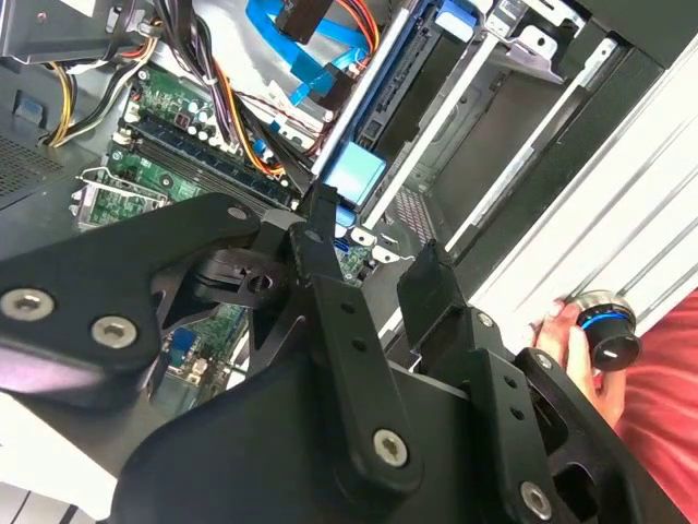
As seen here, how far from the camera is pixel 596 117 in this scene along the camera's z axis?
0.185 meters

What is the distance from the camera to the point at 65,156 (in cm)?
34.6

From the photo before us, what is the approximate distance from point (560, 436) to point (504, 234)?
0.417 feet

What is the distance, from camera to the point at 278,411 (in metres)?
0.068

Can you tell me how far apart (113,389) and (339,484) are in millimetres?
34

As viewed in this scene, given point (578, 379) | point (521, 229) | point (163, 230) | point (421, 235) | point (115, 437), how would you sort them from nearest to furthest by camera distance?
1. point (115, 437)
2. point (163, 230)
3. point (521, 229)
4. point (421, 235)
5. point (578, 379)

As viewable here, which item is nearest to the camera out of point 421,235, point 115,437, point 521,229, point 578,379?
point 115,437

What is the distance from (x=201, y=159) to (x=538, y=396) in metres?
0.300

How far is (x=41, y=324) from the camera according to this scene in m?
0.058

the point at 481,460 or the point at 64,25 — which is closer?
the point at 481,460

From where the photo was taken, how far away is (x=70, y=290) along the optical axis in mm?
65

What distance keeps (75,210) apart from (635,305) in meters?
0.532

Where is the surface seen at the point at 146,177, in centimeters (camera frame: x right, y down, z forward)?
(-17.1, -7.1, 36.9)

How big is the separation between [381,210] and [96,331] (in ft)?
0.587

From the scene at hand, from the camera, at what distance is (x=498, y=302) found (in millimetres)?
442

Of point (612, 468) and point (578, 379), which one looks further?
point (578, 379)

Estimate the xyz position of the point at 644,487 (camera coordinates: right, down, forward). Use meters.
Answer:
(0.059, 0.045, 0.085)

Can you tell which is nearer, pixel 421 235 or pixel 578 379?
pixel 421 235

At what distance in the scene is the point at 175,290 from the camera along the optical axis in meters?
0.087

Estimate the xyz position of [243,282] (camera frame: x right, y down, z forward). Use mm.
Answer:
(-24, 5, 103)

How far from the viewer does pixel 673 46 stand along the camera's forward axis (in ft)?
0.562

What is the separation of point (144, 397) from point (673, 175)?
451 mm

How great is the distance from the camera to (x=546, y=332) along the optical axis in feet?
1.403
